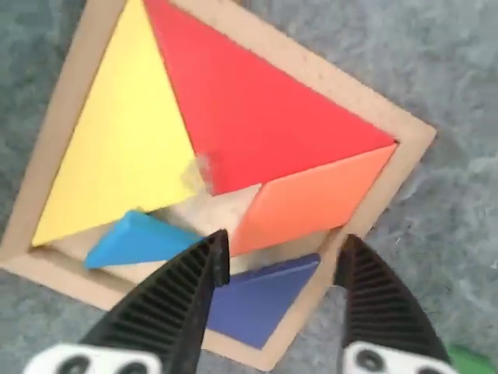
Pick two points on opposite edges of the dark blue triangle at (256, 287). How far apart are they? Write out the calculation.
Physical span ≈ 2.7 cm
Edges: (237, 274), (288, 309)
Span in the image = √((288 − 237)² + (309 − 274)²) = 62 px
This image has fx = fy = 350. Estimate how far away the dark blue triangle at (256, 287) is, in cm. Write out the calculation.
Depth = focal length × physical span / span in the image = 350 × 2.7 / 62 = 15.2 cm
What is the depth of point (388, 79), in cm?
13.3
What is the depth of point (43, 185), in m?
0.134
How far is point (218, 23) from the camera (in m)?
0.120
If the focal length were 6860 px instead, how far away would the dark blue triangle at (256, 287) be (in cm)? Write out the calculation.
Depth = focal length × physical span / span in the image = 6860 × 2.7 / 62 = 298.7 cm
